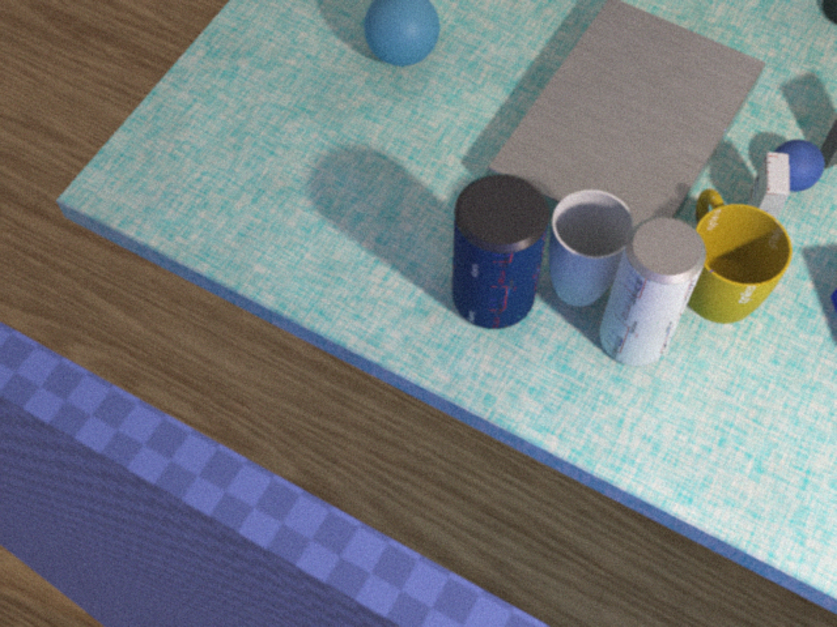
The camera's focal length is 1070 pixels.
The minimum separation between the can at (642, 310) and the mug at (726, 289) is 2.1 centimeters.
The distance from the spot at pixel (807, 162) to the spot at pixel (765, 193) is 6.3 centimeters.
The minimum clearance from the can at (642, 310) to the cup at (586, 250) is 0.5 centimeters.
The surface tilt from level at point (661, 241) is 0°.
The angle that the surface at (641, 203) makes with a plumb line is 90°.
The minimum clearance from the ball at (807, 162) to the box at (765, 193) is 0.5 centimeters.
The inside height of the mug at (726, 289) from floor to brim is 6.6 centimeters.
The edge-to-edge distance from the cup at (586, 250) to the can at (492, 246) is 0.6 centimeters.
